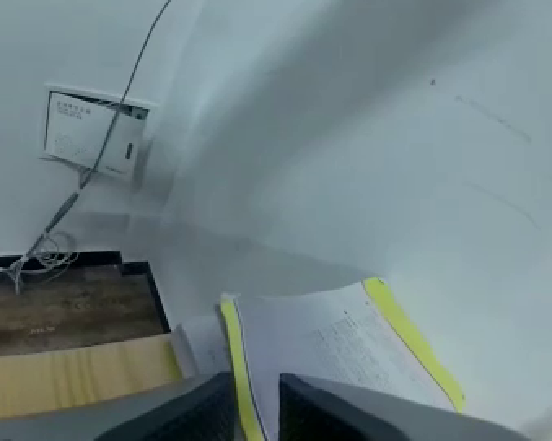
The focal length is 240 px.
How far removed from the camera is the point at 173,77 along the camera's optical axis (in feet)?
2.21

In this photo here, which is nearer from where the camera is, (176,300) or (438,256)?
(438,256)

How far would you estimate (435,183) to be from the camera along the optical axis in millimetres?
270

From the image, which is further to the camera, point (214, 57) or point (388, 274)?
point (214, 57)

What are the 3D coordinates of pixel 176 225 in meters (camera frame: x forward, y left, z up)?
(0.757, 0.320, -0.012)

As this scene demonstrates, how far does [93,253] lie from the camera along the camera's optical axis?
2.752 feet

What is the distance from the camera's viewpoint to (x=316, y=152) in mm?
396

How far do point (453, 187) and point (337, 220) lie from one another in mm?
160

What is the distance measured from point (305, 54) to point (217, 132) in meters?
0.29

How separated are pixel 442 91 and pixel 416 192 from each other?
0.436ft

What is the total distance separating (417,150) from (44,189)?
0.98 m

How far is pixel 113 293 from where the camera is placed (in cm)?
83.1

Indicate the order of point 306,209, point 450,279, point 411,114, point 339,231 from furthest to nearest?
point 306,209, point 339,231, point 411,114, point 450,279

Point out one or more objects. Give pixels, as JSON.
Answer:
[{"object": "yellow-edged cover", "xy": [336, 337]}]

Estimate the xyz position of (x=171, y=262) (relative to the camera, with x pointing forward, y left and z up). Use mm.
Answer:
(770, 349, -138)

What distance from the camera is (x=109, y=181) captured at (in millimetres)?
741

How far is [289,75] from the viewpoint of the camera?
0.45m

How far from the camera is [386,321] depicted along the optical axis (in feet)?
0.82
